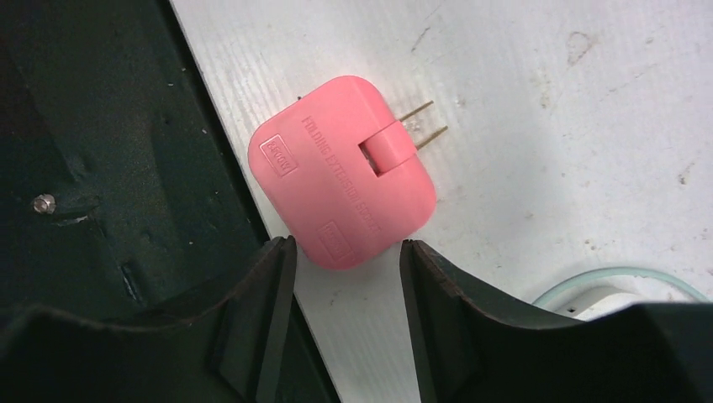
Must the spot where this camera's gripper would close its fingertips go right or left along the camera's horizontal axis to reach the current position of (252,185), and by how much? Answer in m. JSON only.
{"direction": "left", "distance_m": 0.040}

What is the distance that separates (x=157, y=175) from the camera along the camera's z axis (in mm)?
151

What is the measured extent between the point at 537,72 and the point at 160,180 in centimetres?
16.1

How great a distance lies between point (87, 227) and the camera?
0.15 metres

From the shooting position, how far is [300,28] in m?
0.14

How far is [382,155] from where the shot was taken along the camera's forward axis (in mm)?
137

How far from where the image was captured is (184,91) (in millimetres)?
147

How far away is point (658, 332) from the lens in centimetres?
3.2

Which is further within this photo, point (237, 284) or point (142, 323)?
point (237, 284)

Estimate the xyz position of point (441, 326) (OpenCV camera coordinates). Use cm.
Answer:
(2.1, 3.1, 8.9)

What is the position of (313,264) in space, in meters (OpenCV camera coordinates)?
(-0.018, 0.028, 0.159)

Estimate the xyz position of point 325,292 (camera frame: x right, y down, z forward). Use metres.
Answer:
(-0.012, 0.040, 0.161)

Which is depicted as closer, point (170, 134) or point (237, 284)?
point (237, 284)

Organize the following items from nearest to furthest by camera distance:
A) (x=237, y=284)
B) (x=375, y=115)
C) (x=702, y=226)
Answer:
1. (x=237, y=284)
2. (x=375, y=115)
3. (x=702, y=226)

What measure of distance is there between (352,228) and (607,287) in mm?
117

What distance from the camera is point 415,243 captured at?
134 millimetres

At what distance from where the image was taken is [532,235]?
0.16 metres

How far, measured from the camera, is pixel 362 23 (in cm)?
14.3

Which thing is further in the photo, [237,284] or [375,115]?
[375,115]

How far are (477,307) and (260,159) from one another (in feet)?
0.30

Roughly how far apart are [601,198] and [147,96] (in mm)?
194

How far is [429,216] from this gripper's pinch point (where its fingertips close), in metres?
0.04

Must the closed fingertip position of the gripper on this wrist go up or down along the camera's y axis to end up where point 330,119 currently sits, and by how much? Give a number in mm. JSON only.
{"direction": "up", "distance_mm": 48}

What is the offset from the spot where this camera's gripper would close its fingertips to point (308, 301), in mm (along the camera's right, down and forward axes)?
(-17, 26, 12)

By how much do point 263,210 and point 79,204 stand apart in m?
0.08

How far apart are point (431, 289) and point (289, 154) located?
0.07 meters

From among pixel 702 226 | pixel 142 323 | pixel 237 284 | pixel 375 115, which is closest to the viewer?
pixel 142 323
